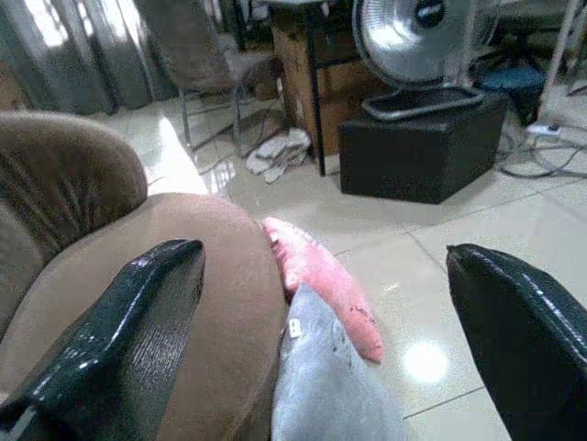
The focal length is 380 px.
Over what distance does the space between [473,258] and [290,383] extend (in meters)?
0.480

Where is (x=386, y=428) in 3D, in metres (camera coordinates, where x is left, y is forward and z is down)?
(-0.154, 0.640, 0.355)

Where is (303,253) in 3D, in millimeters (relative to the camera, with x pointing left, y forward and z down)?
(-13, 768, 65)

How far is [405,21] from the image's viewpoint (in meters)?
1.156

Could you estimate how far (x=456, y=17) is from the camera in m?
1.148

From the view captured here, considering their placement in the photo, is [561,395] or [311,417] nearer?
[561,395]

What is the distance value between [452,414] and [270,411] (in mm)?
462

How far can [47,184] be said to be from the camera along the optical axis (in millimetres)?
791

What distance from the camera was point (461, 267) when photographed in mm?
99

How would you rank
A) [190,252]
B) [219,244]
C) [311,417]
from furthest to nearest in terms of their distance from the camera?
[219,244], [311,417], [190,252]

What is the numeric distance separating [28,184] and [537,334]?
0.925 m

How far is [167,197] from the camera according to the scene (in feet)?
3.077

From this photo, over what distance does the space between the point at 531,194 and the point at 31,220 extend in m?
1.487

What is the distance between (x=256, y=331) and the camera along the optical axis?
57.9cm

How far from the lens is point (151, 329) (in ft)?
0.226

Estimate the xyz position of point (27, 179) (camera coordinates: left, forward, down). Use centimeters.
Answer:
(55.3, 76.5, -8.6)

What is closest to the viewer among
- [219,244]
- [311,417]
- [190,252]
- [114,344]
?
[114,344]

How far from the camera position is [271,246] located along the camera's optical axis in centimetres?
80.6

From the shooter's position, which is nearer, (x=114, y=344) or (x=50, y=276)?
(x=114, y=344)

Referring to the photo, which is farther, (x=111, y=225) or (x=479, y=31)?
(x=479, y=31)

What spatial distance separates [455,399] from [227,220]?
24.39 inches

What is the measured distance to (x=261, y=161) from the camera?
1.701 metres
